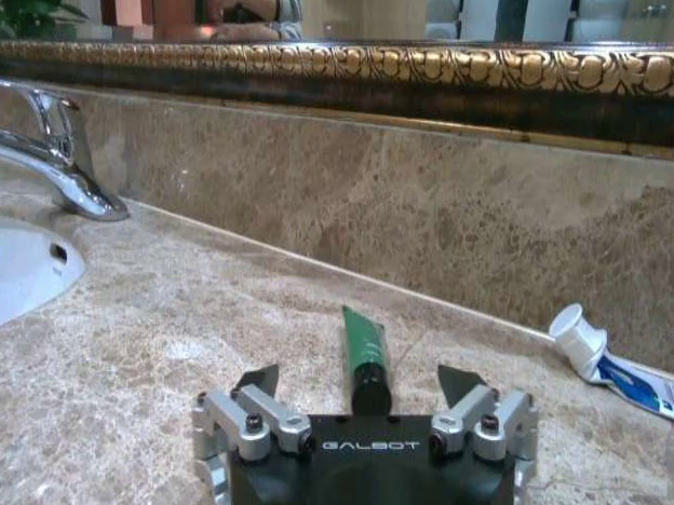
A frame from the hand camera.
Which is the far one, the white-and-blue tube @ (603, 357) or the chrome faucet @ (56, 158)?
That would be the chrome faucet.
